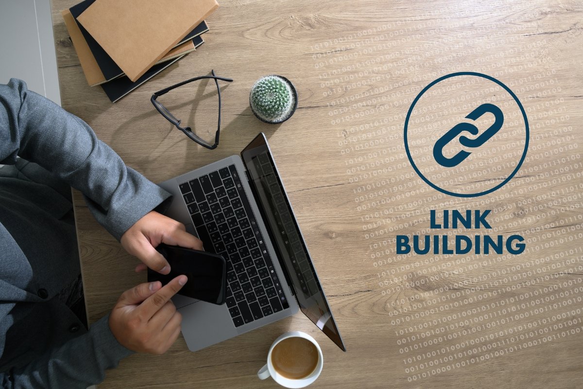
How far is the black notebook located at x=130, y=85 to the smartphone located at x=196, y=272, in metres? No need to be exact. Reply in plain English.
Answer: The real-world distance between the black notebook located at x=130, y=85 and the smartphone located at x=196, y=272 is approximately 0.36 metres.
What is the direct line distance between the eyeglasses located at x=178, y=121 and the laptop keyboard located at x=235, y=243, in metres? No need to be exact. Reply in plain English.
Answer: As the crow flies, the eyeglasses located at x=178, y=121 to the laptop keyboard located at x=235, y=243 is 0.24 metres.
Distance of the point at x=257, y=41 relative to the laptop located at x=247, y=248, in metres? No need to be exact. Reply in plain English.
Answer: Between the laptop located at x=247, y=248 and the point at x=257, y=41, the distance is 0.38 metres.
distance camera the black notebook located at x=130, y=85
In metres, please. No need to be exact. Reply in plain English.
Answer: Seen from the camera, the black notebook located at x=130, y=85 lies at a depth of 0.90 metres.
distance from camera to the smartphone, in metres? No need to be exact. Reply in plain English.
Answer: The smartphone sits 0.84 metres from the camera.
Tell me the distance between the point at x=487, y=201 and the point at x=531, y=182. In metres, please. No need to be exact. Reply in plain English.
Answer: Taking depth into account, the point at x=487, y=201 and the point at x=531, y=182 are 0.09 metres apart.
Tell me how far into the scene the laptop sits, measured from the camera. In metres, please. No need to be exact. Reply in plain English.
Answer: The range from the camera to the laptop is 0.88 metres.
